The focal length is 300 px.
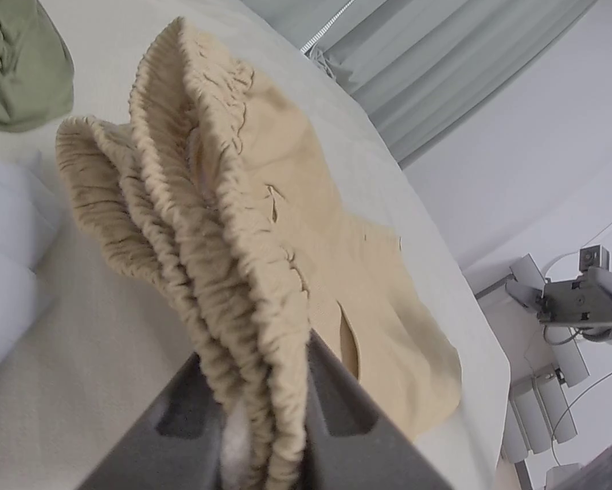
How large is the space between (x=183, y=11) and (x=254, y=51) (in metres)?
0.20

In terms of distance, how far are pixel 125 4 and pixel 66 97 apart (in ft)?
0.73

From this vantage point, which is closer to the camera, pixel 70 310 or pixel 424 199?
pixel 70 310

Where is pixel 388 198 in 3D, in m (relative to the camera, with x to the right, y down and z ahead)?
(0.199, -0.105, 0.709)

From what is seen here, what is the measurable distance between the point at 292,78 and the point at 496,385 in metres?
0.92

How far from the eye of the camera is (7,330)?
0.252 feet

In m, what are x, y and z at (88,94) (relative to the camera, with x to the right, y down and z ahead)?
(-0.151, -0.099, 0.154)

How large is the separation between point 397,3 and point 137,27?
1.31m

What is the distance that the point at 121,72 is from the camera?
187mm

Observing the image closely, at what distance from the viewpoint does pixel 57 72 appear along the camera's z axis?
4.42 inches

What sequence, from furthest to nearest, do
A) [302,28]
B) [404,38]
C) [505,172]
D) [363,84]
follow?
[505,172] > [363,84] > [404,38] > [302,28]

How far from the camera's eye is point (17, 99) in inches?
3.66

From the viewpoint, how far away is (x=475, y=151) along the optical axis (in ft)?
6.28

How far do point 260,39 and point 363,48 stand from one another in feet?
2.63

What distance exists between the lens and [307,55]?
1185 mm

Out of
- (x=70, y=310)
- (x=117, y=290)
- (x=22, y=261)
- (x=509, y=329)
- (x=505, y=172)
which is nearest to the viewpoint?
(x=22, y=261)

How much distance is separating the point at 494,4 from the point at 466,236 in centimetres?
145.8

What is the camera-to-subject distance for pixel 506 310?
2.29 meters

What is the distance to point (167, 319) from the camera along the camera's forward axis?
0.15 meters

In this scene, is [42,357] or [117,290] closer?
[42,357]

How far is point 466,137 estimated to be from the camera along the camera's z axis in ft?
6.34

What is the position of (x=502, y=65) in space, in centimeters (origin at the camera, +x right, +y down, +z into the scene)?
(135.9, -108.0, 156.9)

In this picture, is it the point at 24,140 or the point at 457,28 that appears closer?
the point at 24,140
